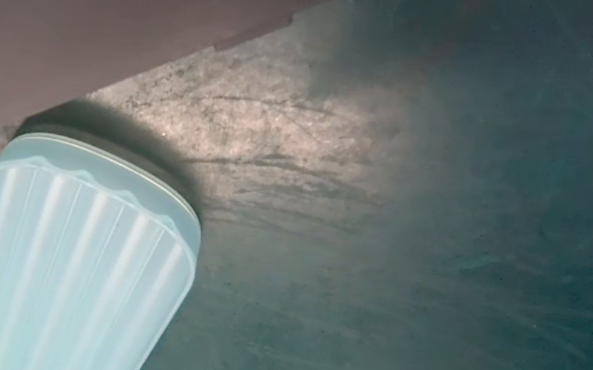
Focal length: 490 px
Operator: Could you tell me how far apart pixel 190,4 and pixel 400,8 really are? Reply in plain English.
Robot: Just about 2.2 in.
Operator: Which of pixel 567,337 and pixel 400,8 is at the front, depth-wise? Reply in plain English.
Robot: The nearer one is pixel 400,8.
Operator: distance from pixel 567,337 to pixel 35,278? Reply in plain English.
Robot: About 7.0 in.
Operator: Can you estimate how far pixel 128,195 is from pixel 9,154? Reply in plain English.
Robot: 1.5 in or so.
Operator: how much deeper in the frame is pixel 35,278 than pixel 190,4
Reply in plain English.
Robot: Depth difference is 1.7 in.
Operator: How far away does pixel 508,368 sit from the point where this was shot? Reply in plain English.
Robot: 8.2 in or so.
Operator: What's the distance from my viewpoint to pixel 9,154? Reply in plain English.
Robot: Depth: 5.2 in.
